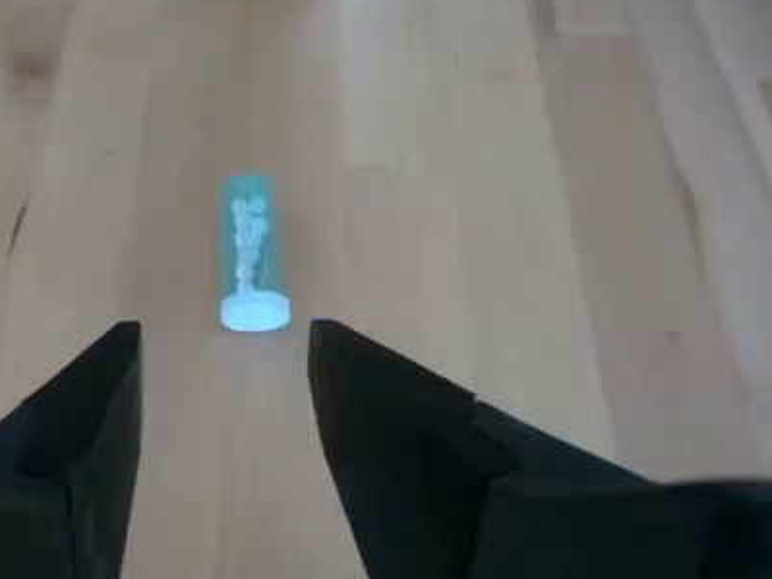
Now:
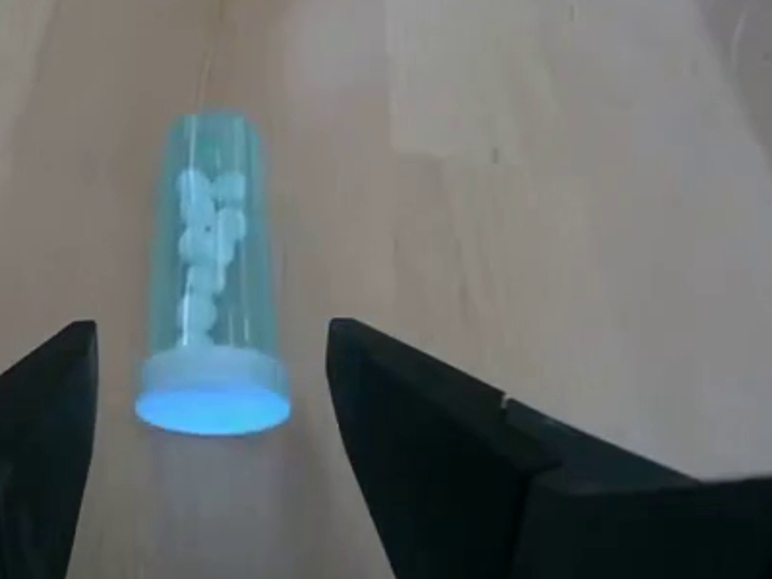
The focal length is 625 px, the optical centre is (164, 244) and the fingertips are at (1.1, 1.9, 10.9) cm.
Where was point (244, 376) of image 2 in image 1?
[270, 305]
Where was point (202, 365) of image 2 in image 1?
[249, 298]
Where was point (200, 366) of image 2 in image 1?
[250, 301]
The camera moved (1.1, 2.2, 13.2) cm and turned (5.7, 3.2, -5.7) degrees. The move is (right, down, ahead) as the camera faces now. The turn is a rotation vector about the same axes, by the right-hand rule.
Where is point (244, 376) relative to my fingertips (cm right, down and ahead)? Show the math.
In image 1: (270, 305)
Lens distortion: too large to triangulate
Depth ≈ 9.8 cm
Right of the camera = (x - centre x) · depth / focal length = (244 - 164) · 9.8 / 625 = 1.3 cm
Down from the camera = (y - centre y) · depth / focal length = (376 - 244) · 9.8 / 625 = 2.1 cm
From the fingertips = (right, down, depth) - fingertips = (1.3, 2.1, 9.8) - (1.1, 1.9, 10.9) = (0.2, 0.2, -1.1) cm
Between the fingers? yes
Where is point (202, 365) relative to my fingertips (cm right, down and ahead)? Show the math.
In image 1: (249, 298)
Lens distortion: small, but the point shifts too little to triangulate reliably
Depth ≈ 9.8 cm
Right of the camera = (x - centre x) · depth / focal length = (202 - 164) · 9.8 / 625 = 0.6 cm
Down from the camera = (y - centre y) · depth / focal length = (365 - 244) · 9.8 / 625 = 1.9 cm
From the fingertips = (right, down, depth) - fingertips = (0.6, 1.9, 9.8) - (1.1, 1.9, 10.9) = (-0.5, 0.0, -1.1) cm
Between the fingers? yes
